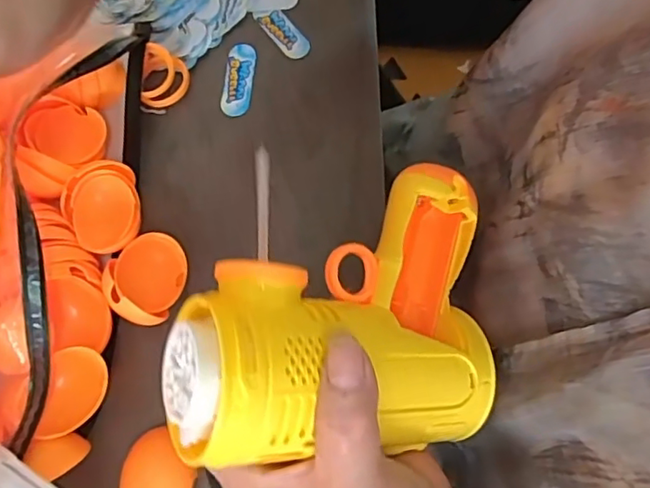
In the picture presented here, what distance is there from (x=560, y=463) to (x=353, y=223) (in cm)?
15.9

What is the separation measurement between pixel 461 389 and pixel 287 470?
3.01 inches

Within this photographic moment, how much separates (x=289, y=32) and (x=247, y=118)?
0.222 feet

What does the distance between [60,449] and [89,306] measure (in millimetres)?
69

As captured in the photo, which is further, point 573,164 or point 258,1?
point 258,1

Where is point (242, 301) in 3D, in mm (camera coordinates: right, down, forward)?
(-29, 20, 202)

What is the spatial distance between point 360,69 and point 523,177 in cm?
14.5

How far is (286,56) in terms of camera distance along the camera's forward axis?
36.4 cm

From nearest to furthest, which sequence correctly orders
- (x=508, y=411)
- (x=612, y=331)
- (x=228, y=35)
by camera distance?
(x=612, y=331), (x=508, y=411), (x=228, y=35)

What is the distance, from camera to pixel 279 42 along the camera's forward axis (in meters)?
0.368

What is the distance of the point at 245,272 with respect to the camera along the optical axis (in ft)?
0.673

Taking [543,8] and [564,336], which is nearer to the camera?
[564,336]

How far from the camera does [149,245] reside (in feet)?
1.008

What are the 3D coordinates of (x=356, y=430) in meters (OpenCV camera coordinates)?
(0.010, 0.059, 0.185)

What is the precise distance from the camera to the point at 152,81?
0.363m

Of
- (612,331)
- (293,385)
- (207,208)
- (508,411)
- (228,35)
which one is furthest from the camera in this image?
(228,35)

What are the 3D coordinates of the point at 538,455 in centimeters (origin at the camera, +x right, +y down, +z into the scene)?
(9.3, 9.2, 25.5)

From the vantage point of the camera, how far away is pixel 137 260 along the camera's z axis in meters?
0.301

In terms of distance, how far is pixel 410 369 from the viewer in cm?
22.1

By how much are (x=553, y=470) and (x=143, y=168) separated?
0.865 feet

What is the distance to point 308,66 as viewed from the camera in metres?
0.364

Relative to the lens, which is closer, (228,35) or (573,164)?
(573,164)

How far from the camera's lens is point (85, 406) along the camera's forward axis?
10.71 inches
